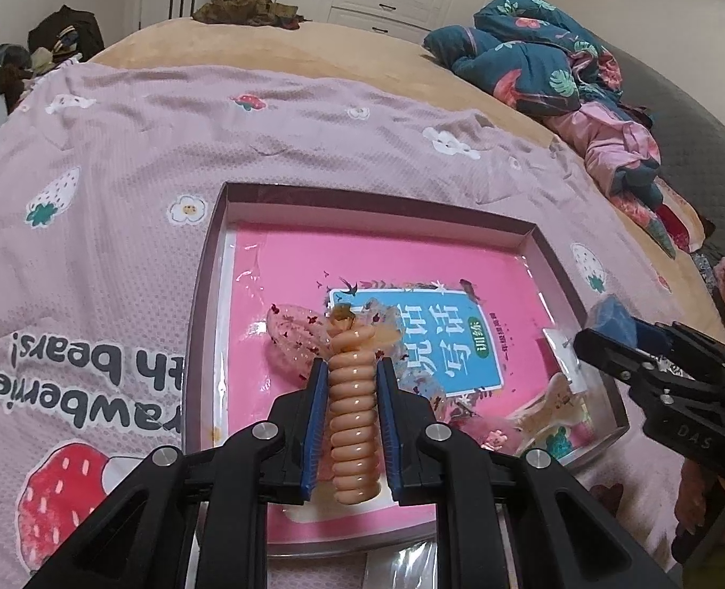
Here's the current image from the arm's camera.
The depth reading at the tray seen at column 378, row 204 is 26 centimeters.
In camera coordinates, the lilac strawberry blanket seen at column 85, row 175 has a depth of 21 centimeters.
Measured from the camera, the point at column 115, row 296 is 17 centimeters away.
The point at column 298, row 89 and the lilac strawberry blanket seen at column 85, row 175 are 31 centimeters apart.
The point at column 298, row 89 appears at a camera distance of 40 centimeters.
